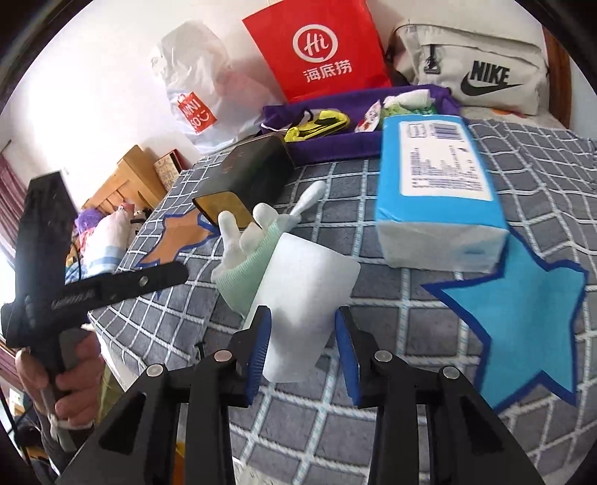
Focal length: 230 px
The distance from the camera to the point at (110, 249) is 29.9 in.
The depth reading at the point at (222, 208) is 9.5 in.
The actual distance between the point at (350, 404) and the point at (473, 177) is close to 6.7 in.
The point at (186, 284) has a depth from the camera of 9.5 in.
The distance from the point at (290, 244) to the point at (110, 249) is 41.9 in.
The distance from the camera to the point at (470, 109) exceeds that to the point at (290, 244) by 5.4 in.
